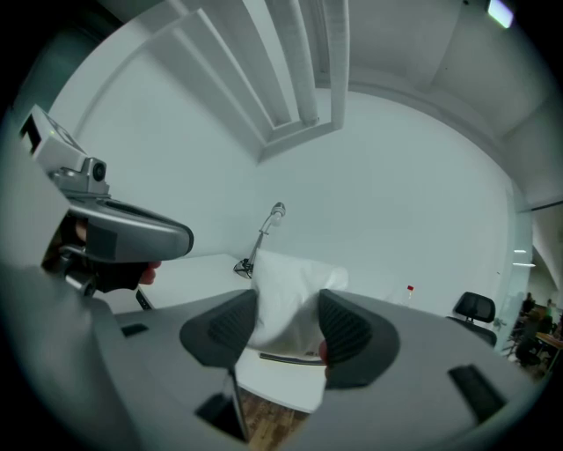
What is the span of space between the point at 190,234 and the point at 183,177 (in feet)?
1.95

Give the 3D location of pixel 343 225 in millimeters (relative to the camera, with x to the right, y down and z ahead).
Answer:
(339, 7, 712)

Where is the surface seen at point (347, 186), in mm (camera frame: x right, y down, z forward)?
(383, -228, 727)

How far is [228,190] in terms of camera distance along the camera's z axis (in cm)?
75.9

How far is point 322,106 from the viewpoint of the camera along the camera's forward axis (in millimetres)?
843

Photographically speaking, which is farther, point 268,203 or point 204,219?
point 268,203

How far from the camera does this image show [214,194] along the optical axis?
677 mm

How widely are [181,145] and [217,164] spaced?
0.710ft

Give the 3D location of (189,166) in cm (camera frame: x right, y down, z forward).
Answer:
(-42.9, -26.8, 50.5)

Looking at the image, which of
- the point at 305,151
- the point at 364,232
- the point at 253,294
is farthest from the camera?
the point at 305,151

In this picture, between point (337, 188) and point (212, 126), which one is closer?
point (212, 126)

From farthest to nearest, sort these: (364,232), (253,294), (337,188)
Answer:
(337,188), (364,232), (253,294)

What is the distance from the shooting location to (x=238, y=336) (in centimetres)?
7.7

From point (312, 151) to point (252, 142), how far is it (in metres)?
0.42

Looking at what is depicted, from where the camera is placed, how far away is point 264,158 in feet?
3.05

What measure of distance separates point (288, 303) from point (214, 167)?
0.74m

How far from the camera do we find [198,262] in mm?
584

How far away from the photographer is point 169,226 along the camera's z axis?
74 millimetres

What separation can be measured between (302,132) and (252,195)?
1.964 feet

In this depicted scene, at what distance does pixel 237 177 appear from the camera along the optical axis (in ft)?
2.62

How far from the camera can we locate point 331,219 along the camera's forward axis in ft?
2.42

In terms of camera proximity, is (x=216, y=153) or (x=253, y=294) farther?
(x=216, y=153)

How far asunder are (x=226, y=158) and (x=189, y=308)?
0.80 metres
